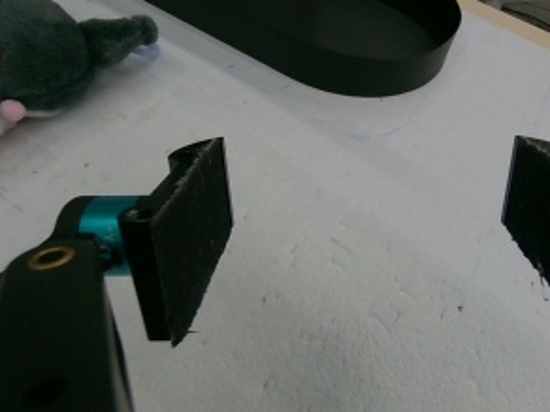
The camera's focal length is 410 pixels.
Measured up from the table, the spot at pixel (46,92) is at 2.4 centimeters.
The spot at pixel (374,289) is 0.0 centimeters above the table.
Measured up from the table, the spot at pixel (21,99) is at 2.5 centimeters.
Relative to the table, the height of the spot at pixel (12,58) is 4.2 centimeters.
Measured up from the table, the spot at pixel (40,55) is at 3.9 centimeters.
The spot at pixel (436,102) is 0.0 centimeters above the table.
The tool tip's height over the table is 7.6 centimeters.
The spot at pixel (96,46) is 3.1 centimeters above the table.
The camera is 16.7 centimeters above the table.
